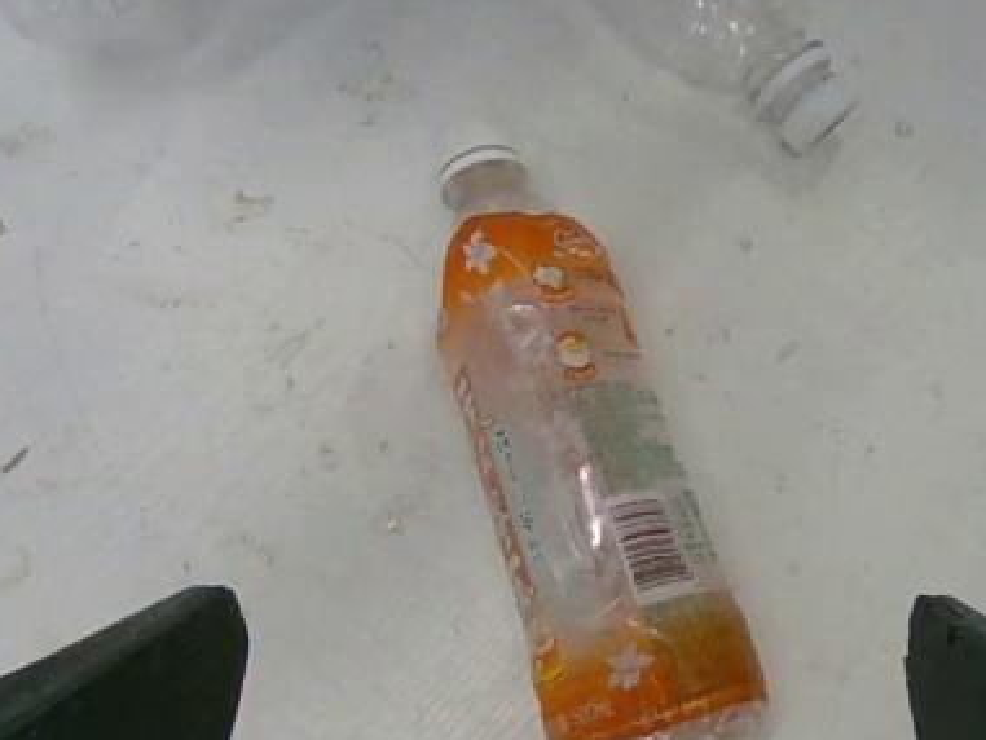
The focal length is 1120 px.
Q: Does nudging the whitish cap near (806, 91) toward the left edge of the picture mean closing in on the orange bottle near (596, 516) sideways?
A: Yes.
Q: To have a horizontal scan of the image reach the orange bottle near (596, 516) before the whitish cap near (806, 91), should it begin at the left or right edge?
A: Left.
